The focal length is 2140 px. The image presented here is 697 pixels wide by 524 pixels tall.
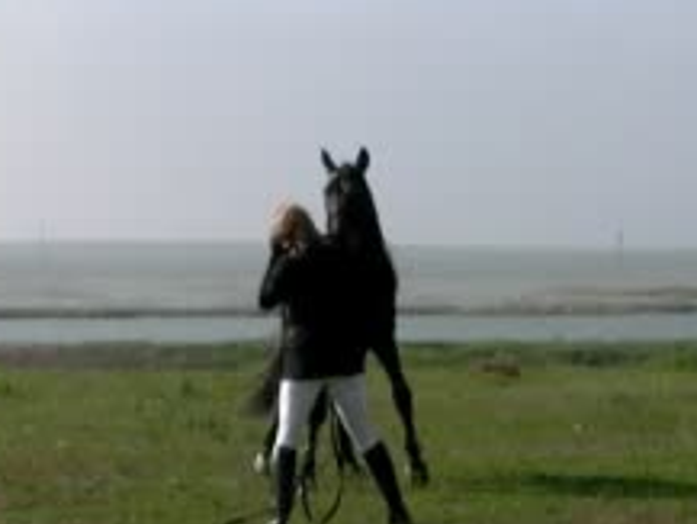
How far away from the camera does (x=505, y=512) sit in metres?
16.7

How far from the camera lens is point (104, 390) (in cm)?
3337

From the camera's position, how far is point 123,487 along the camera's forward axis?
18.4 m

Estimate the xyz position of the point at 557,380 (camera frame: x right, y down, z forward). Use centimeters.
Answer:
(357, 203, 3695)

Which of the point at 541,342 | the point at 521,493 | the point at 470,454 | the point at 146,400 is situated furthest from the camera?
the point at 541,342

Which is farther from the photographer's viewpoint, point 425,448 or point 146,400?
point 146,400

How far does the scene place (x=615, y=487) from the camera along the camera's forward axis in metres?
18.3

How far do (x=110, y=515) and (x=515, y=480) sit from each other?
414cm

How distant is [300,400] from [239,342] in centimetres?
5058

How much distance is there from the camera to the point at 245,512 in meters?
16.9

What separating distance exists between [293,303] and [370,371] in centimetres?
2862

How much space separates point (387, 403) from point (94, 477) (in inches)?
507

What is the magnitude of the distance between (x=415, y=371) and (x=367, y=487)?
76.3 feet

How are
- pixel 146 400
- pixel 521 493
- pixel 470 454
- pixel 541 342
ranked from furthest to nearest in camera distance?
pixel 541 342, pixel 146 400, pixel 470 454, pixel 521 493

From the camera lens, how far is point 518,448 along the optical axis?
2229 cm

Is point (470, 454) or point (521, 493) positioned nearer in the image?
point (521, 493)

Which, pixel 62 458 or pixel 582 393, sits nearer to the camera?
pixel 62 458

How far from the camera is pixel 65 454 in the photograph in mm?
20985

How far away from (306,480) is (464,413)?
11.0 m

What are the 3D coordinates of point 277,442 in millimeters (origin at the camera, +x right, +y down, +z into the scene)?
(-516, 1306, 15635)

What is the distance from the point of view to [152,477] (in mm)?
19431

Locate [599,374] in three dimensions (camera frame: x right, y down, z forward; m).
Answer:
(4.59, 2.06, 39.69)

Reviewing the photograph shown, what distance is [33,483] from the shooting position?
18.6 meters
